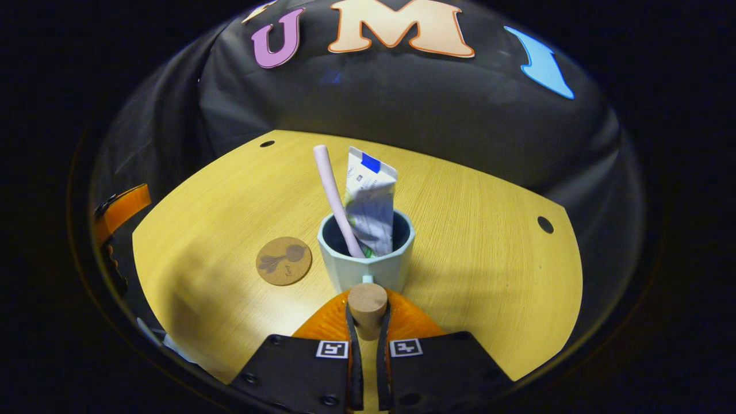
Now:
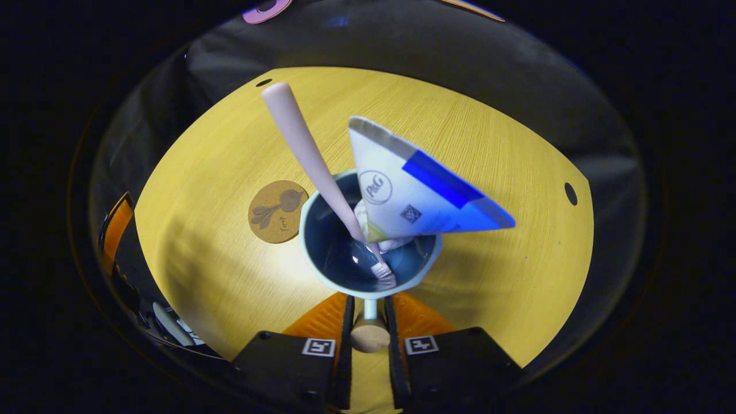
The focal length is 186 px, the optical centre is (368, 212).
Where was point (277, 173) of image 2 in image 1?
[283, 231]
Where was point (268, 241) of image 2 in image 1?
[274, 283]
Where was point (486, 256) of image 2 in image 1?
[467, 290]
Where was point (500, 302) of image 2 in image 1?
[489, 327]
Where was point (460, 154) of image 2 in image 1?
[436, 213]
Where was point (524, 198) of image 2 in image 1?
[496, 239]
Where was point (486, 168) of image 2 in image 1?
[459, 220]
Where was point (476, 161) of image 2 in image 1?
[449, 216]
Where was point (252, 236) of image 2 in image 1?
[259, 278]
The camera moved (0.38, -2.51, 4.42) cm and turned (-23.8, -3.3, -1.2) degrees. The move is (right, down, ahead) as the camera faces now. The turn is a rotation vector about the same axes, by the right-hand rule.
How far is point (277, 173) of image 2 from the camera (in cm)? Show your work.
Same point in image 1: (283, 231)
Lens distortion: too large to triangulate
Depth ≈ 21.9 cm
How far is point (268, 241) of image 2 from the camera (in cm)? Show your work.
Same point in image 1: (274, 283)
Lens distortion: too large to triangulate
Depth ≈ 18.4 cm
